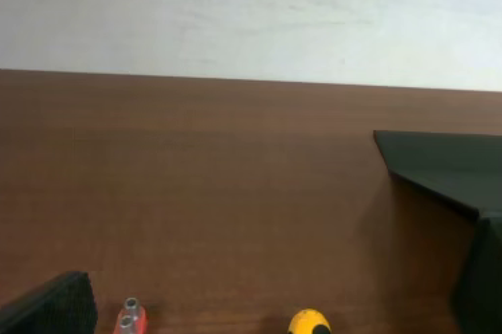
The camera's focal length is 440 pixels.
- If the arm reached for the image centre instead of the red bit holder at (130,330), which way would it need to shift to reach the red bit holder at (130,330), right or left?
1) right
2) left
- 2)
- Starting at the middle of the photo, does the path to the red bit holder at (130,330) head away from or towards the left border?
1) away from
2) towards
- 2)
